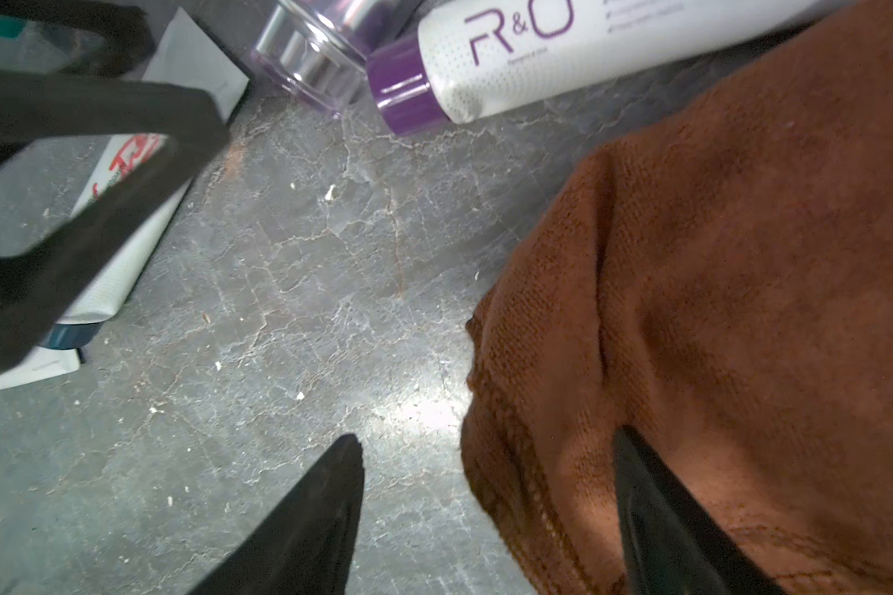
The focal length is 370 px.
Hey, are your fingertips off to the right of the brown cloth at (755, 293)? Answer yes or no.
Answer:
No
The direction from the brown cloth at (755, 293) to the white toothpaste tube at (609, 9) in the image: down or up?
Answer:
Up
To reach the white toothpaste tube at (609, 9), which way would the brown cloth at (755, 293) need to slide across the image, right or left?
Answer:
Left
